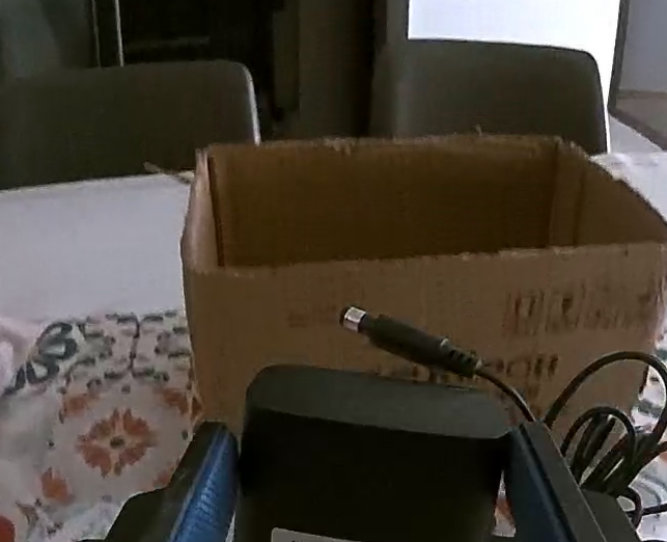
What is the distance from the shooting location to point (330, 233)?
15.99 inches

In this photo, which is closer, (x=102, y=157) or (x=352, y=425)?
(x=352, y=425)

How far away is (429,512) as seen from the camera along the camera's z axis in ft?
0.344

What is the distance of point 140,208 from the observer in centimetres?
65.8

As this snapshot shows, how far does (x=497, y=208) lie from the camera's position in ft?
1.348

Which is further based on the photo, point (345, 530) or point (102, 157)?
point (102, 157)

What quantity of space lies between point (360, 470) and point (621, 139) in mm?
3456

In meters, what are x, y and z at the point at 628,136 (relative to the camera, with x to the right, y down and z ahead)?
(1.592, -0.736, 3.152)

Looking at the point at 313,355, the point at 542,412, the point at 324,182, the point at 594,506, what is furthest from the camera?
the point at 324,182

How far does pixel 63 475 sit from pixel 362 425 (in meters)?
0.304

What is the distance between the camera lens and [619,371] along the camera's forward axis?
1.010 feet

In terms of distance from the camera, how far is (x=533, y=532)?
0.088m

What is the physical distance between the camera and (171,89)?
0.763m

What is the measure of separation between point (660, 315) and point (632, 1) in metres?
3.833

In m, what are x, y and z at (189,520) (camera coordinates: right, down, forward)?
(-0.021, 0.036, 0.086)

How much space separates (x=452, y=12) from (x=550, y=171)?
48.27 inches

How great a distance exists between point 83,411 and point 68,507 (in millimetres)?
81

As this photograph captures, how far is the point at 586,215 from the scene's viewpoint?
14.70 inches

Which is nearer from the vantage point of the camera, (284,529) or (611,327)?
(284,529)

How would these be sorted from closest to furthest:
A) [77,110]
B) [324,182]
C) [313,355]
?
[313,355] < [324,182] < [77,110]

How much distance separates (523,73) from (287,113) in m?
0.982

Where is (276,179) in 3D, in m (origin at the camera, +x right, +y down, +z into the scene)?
(-0.035, -0.055, 0.382)

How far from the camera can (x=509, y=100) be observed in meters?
0.926
